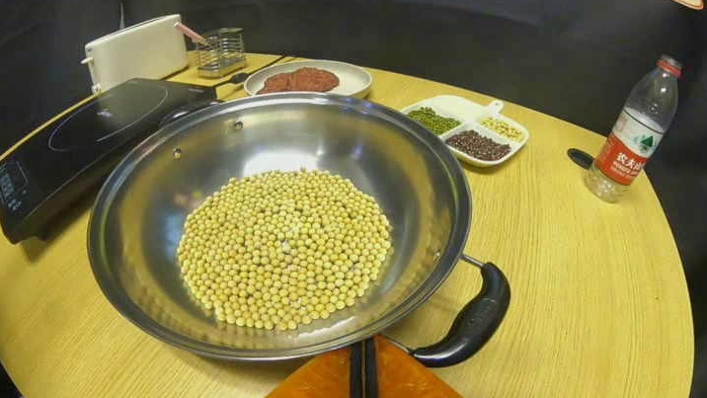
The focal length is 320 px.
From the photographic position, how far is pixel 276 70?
0.516 metres

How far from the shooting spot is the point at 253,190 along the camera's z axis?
0.889 feet

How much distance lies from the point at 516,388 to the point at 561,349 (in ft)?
0.178

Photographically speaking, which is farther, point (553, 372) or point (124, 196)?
point (124, 196)

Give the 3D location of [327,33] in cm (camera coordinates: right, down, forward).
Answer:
(-6.1, -41.7, 61.1)

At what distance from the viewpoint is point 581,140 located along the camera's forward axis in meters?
0.449

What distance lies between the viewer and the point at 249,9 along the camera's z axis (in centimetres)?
63.3

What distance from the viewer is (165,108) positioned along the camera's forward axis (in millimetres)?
336

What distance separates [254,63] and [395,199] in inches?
22.44

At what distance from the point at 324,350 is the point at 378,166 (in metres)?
0.187

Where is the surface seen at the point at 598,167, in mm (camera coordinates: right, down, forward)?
(315, -50, 317)

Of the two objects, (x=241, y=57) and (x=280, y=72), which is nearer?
(x=280, y=72)

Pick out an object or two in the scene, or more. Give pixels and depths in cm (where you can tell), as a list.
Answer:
- wooden table [580,319]: 19.6 cm
- water bottle [634,131]
- toaster [135,49]: 45.5 cm
- pot [279,225]: 24.4 cm
- divided dish [466,129]: 40.5 cm
- induction cooktop [81,142]

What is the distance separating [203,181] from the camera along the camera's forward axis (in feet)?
0.872

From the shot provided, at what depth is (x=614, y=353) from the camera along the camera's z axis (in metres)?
0.164

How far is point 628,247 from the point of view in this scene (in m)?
0.256

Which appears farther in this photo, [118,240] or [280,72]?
[280,72]

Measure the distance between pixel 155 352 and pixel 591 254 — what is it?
0.397 meters
